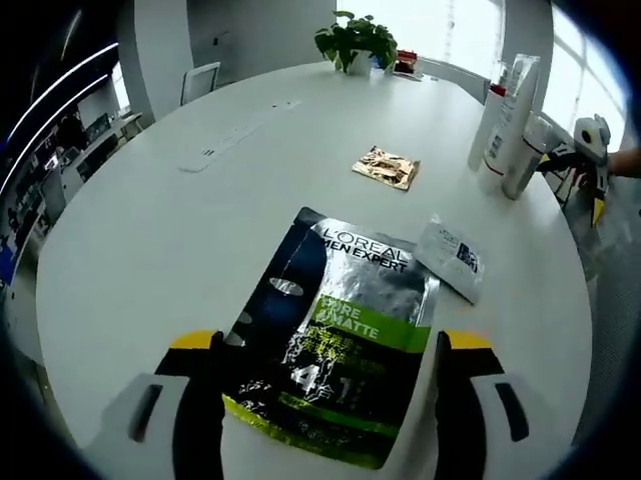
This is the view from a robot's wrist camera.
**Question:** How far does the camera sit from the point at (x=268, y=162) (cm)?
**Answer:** 23.4 centimetres

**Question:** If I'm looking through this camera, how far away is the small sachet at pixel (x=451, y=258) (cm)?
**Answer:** 14.8 centimetres

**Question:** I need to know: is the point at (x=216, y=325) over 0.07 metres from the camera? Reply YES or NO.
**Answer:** YES

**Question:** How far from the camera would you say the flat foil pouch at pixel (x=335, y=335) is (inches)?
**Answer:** 4.5 inches

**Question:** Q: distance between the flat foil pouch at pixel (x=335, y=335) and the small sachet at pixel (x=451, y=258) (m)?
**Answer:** 0.109 metres

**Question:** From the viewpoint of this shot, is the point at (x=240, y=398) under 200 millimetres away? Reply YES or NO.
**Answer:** YES

